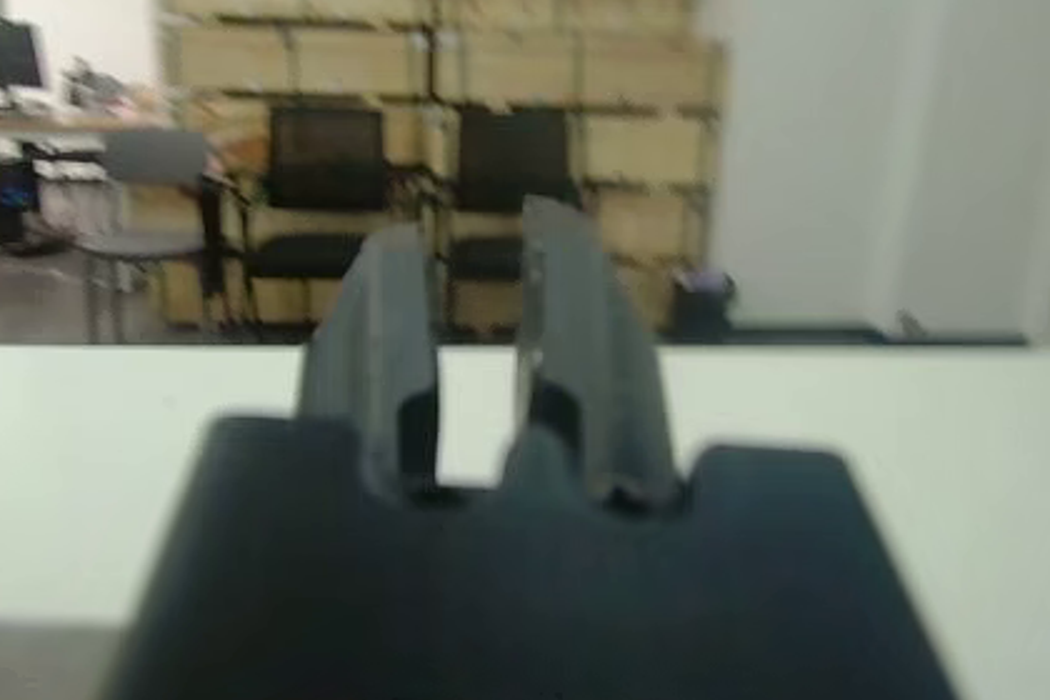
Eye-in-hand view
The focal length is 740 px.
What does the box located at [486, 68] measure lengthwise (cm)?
approximately 51cm
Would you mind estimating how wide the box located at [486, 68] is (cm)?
approximately 26cm
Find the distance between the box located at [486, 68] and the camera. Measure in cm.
approximately 272cm
